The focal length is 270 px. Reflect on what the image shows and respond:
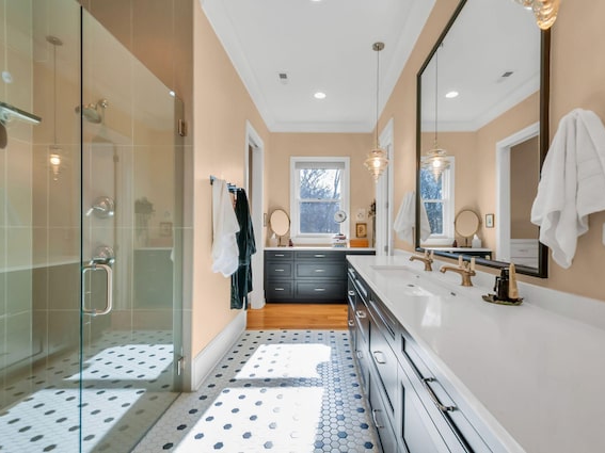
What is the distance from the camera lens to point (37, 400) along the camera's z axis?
1.32 metres

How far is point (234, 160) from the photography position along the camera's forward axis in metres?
2.85

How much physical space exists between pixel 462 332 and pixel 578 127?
72 cm

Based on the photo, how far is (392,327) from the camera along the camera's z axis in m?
1.09

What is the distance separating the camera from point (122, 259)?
5.37 ft

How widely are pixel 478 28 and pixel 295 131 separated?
3451 mm

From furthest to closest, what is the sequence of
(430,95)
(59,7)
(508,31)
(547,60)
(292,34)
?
(292,34) > (430,95) > (59,7) > (508,31) > (547,60)

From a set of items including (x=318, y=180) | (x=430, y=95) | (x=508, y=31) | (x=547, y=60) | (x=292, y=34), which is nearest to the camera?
(x=547, y=60)

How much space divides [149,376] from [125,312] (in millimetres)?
427

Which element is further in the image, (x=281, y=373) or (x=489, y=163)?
(x=281, y=373)

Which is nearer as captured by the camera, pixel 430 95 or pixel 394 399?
pixel 394 399

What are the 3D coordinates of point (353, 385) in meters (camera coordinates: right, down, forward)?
(0.39, 1.19, 2.00)

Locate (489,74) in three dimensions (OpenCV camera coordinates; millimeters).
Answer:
(935, -761, 1296)

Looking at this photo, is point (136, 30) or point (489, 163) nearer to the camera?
point (489, 163)

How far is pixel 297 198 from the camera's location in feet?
15.3

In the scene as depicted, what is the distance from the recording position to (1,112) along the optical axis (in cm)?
136

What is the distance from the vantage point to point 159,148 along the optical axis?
6.08 feet

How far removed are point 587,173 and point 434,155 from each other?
3.82 feet

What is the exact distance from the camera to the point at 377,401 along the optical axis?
4.50 ft

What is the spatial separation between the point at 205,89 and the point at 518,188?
220 cm

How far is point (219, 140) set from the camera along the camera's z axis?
96.4 inches

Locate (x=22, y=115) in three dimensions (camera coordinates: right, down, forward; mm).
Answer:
(-1393, -555, 1442)

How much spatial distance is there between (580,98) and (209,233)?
226 centimetres
